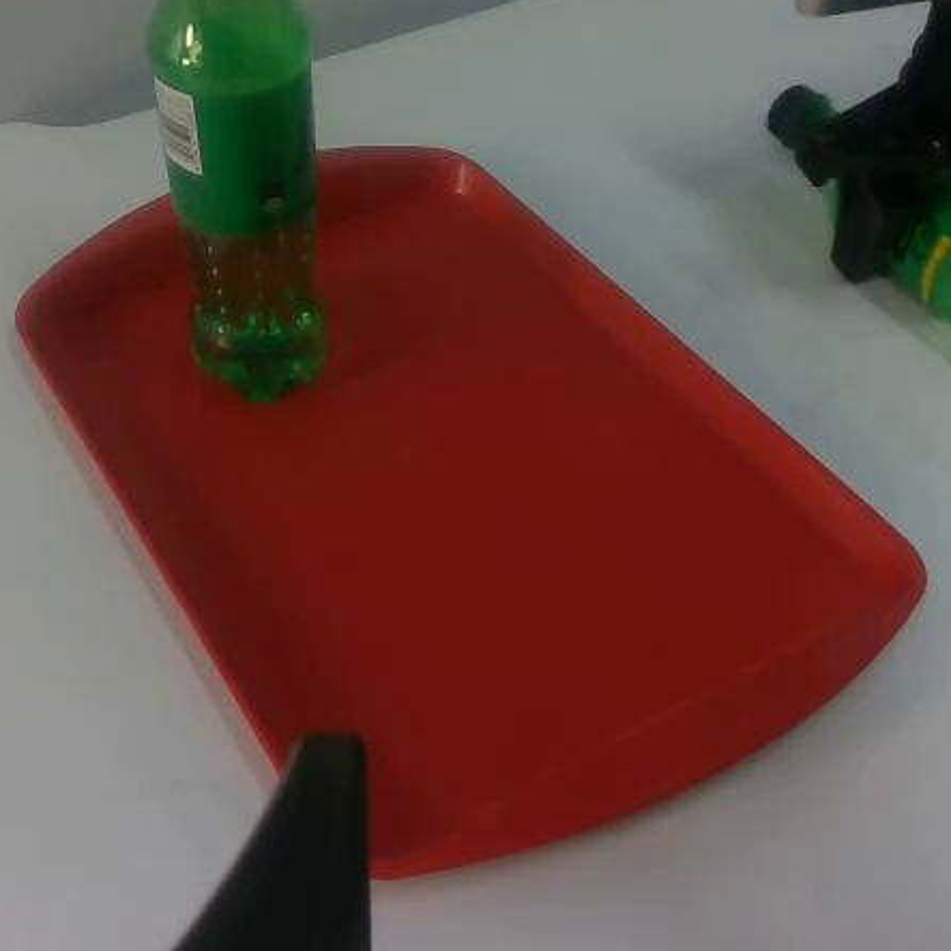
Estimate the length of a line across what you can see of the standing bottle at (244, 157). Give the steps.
True size ~ 5.8 cm
Edges: (165, 168), (314, 149)
Apparent size = sqrt((314 - 165)**2 + (168 - 149)**2) = 150 px
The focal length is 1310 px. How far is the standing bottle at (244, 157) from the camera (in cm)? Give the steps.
Distance = focal length * true size / apparent size = 1310 * 5.8 / 150 = 50.7 cm
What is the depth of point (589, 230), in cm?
68.2
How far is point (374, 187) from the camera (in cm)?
68.5
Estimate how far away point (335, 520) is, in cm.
54.1
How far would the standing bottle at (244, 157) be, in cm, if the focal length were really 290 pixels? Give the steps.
Distance = focal length * true size / apparent size = 290 * 5.8 / 150 = 11.2 cm
